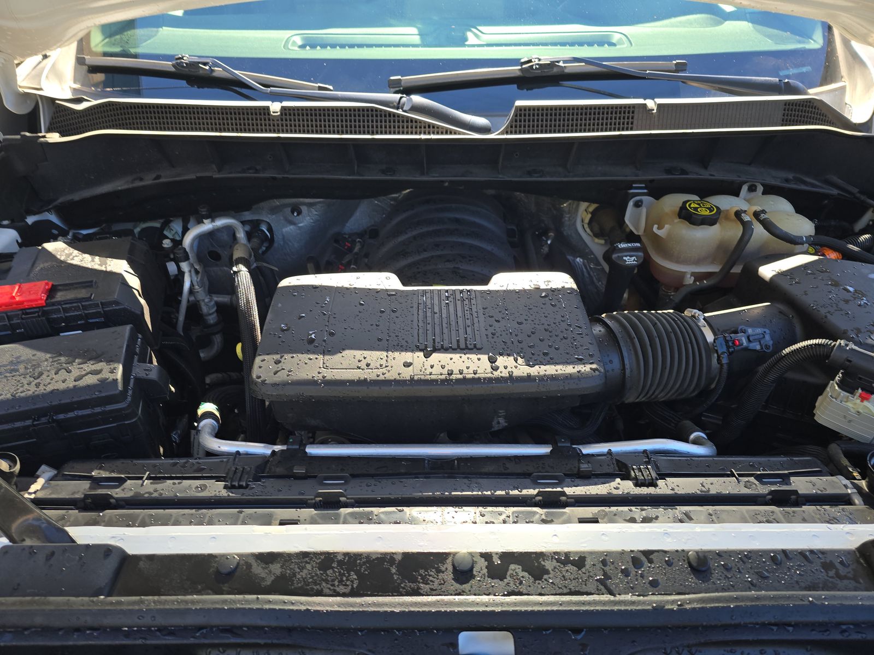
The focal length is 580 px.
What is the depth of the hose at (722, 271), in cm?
89.9
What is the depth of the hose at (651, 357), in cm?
81.5
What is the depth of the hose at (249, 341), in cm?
87.5
